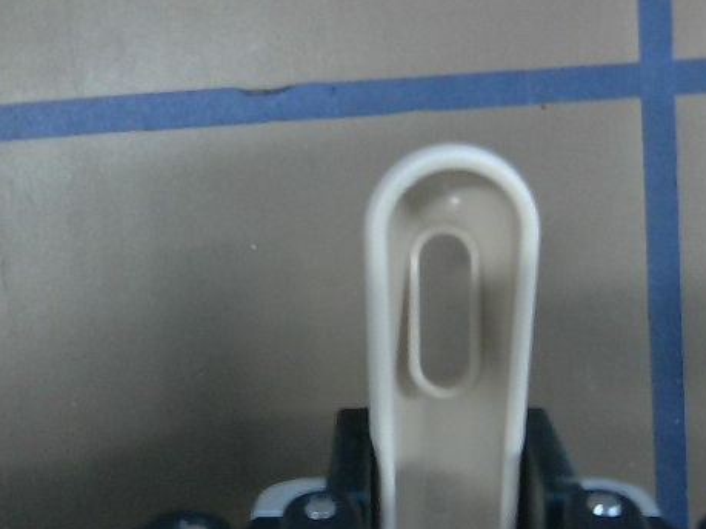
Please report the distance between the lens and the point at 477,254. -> About 6.3 in.
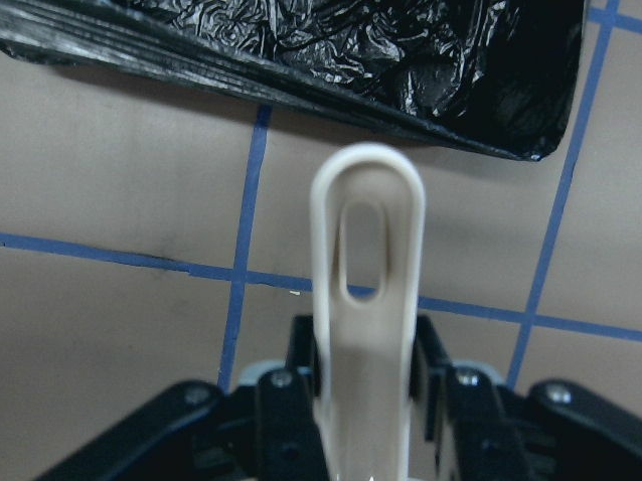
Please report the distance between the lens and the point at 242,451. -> About 4.2 in.
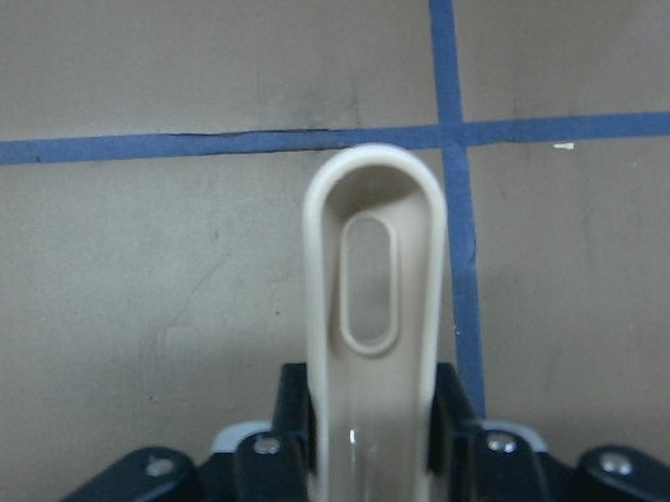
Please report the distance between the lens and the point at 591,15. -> About 9.6 in.
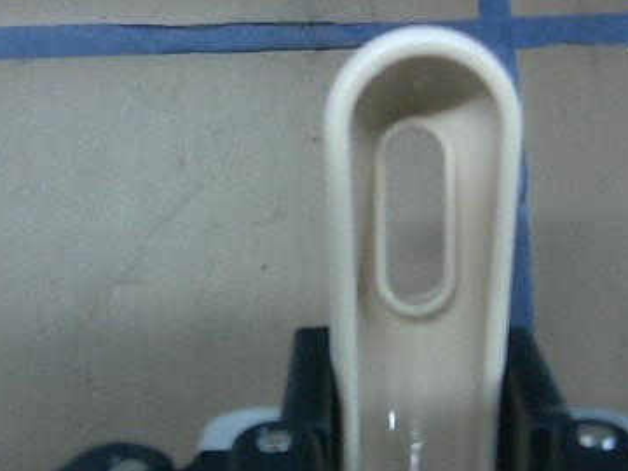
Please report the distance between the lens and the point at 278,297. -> About 9.3 in.
